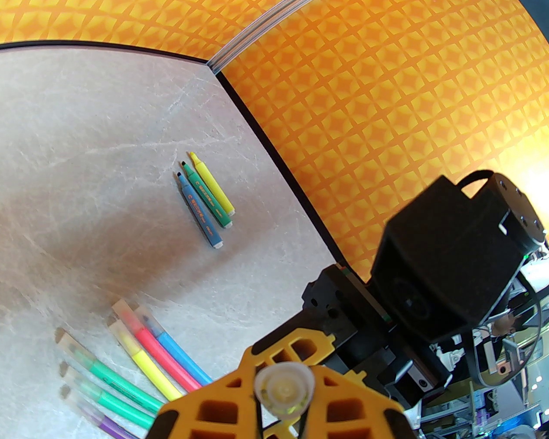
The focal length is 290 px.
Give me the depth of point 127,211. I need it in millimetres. Point 127,211 lies at roughly 309 mm from the camera.
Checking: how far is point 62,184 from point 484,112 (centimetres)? In the real scene, point 62,184 and point 484,112 are separated by 83.4 cm, point to point.
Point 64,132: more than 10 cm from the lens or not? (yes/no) Yes.
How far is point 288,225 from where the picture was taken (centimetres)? From the viewpoint of this photo, point 288,225 is 60.3 cm away.
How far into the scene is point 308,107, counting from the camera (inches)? From the viewpoint of this photo, point 308,107 is 27.9 in away.
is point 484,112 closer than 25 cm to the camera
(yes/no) No.
